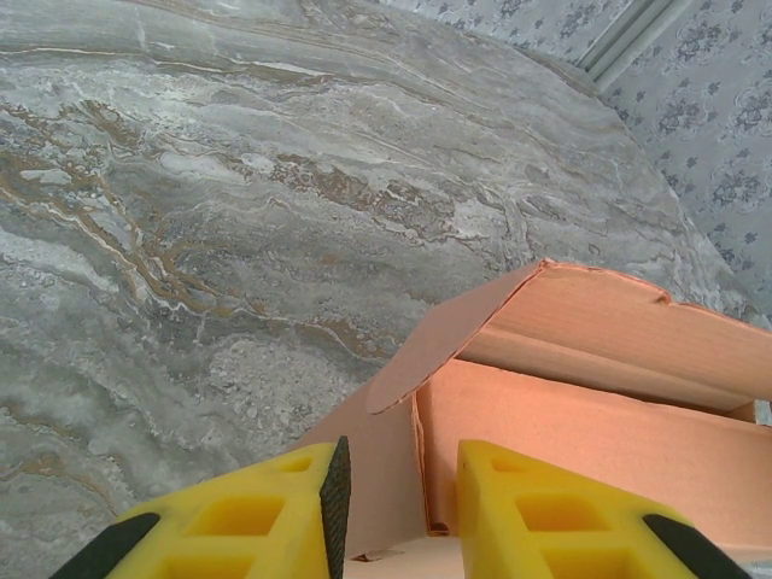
I'd like the distance from the camera to the paper box near x=567, y=398. Reply in plain English.
That's 12.5 cm.
Is the paper box near x=567, y=398 to the gripper's left or to its right? Reply in plain English.
It's right for the paper box near x=567, y=398.
